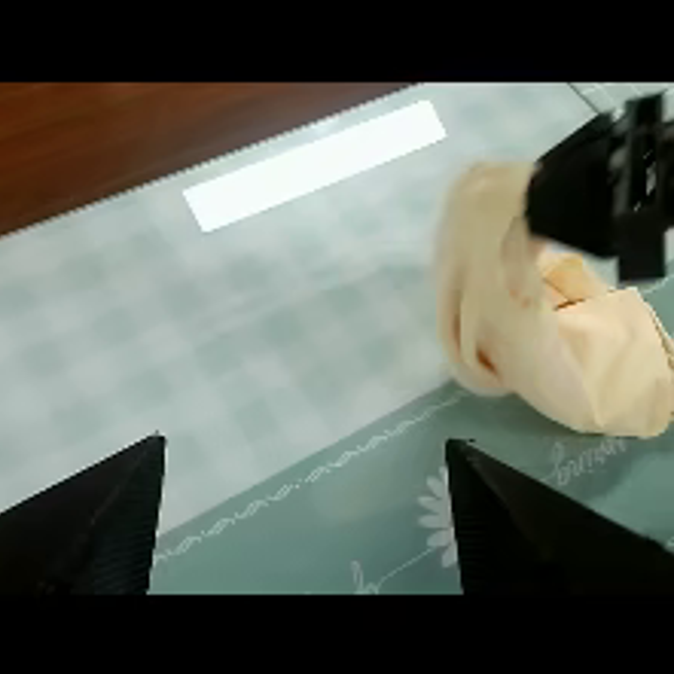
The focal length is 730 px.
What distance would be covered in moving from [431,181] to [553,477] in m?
0.38

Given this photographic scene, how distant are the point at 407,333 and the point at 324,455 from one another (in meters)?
0.17

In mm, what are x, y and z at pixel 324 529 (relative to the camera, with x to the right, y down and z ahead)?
(-11, 178, 677)

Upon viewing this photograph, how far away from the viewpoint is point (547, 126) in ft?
3.20

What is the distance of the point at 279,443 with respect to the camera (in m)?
0.71

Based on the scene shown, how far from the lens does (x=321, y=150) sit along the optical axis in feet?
2.94

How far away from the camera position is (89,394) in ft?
2.31

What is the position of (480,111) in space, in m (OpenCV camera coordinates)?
(0.188, -0.296, 0.971)

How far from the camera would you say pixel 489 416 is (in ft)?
2.49

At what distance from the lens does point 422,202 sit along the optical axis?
34.68 inches

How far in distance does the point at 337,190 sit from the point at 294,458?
0.34 metres

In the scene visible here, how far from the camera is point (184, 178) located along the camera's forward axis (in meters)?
0.85

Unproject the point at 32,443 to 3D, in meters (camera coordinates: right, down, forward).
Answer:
(-0.284, 0.100, 0.672)

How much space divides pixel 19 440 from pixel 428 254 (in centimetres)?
47.6

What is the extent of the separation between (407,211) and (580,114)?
314mm

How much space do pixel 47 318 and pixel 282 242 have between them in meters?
0.26

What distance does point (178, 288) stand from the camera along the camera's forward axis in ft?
2.54

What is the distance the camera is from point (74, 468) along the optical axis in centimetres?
66.9
